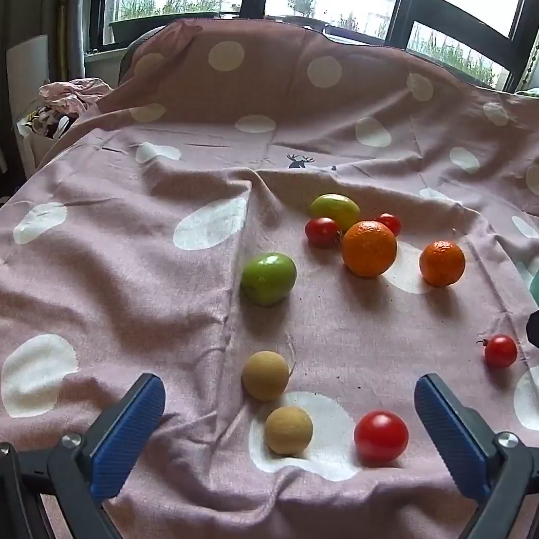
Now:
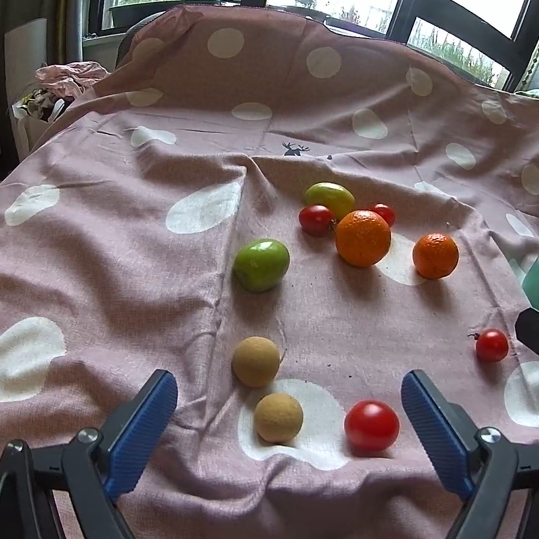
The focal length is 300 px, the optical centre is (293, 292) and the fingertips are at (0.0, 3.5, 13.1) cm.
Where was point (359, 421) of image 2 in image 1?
[368, 432]
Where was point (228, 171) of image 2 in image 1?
[233, 186]
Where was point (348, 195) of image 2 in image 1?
[353, 205]
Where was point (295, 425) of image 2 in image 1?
[305, 437]
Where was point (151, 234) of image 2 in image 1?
[159, 251]
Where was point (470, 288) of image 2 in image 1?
[477, 294]
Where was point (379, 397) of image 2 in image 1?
[388, 407]
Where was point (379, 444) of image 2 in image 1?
[388, 454]
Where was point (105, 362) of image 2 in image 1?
[117, 379]
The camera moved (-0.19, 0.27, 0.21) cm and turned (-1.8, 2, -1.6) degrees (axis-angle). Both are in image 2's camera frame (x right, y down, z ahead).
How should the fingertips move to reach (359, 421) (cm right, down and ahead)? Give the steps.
Same point in image 1: (368, 432)
Lens distortion: too large to triangulate
Estimated depth: about 14.1 cm
Right of the camera: about 3.4 cm
Down from the camera: about 6.6 cm
Offset = (right, down, depth) - fingertips = (3.4, 6.6, 14.1) - (0.0, 3.5, 13.1) = (3.4, 3.1, 1.0) cm
Between the fingers? no
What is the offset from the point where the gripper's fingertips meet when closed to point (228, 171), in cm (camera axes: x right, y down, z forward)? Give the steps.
Same point in image 1: (233, 186)
Lens distortion: small
Corrected for the turn = (233, 186) rotated by (1.8, -2, 1.6) degrees = (224, 173)
Parallax in x = 224 - 228 = -4 px, too small to triangulate
Estimated depth: about 24.5 cm
Right of the camera: about -5.7 cm
Down from the camera: about -10.7 cm
Offset = (right, down, depth) - fingertips = (-5.7, -10.7, 24.5) - (0.0, 3.5, 13.1) = (-5.7, -14.2, 11.4) cm
Between the fingers? no
